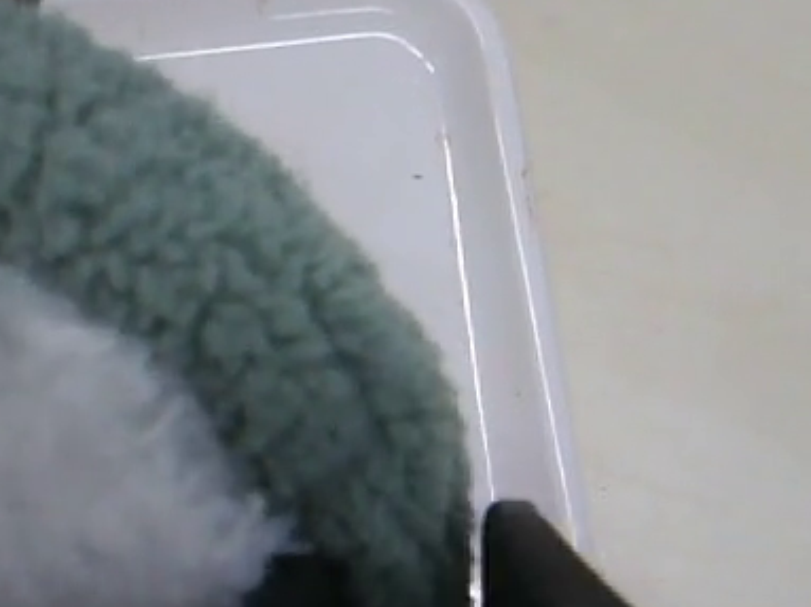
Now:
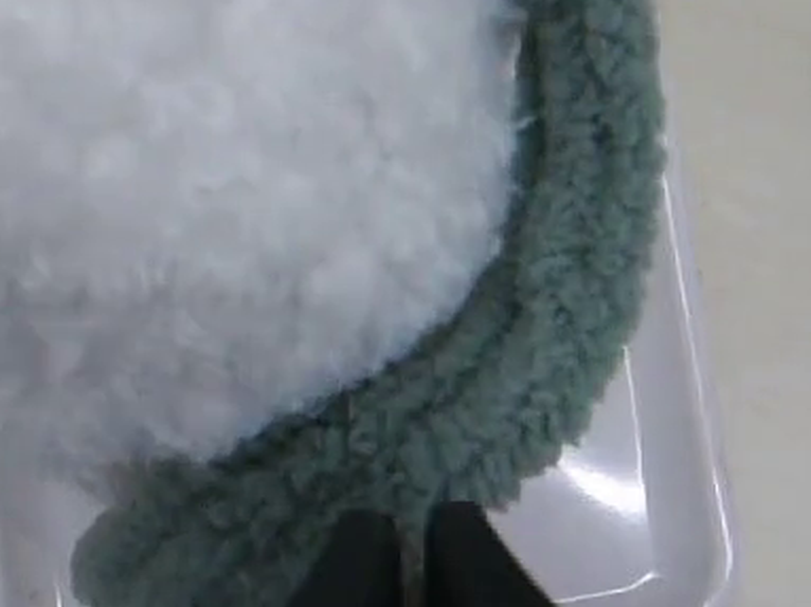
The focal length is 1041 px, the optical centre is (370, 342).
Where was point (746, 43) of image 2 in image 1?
[634, 307]
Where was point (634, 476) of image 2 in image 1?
out of view
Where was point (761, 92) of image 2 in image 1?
[651, 360]
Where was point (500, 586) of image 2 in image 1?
on the gripper
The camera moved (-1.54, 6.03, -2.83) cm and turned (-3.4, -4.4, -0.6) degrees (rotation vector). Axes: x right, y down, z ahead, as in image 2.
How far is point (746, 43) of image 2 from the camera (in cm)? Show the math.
Match in image 1: (634, 307)
Lens distortion: small
Corrected for the turn = (634, 307) rotated by (3.4, 4.4, 0.6) degrees = (723, 247)
Disparity in y = 247 - 43 = 204 px
Pixels from centre = 247 - 342 = -95 px
Depth = (focal length × move down - pixels from centre × move ahead) / disparity = (1041 × 6.03 - (-95) × (-2.83)) / 204 = (6277.23 - 268.85) / 204 = 6008.38 / 204 = 29.5 cm
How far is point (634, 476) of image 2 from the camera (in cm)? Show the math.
Match in image 1: out of view, so can't triangulate
Depth ≈ 28.8 cm
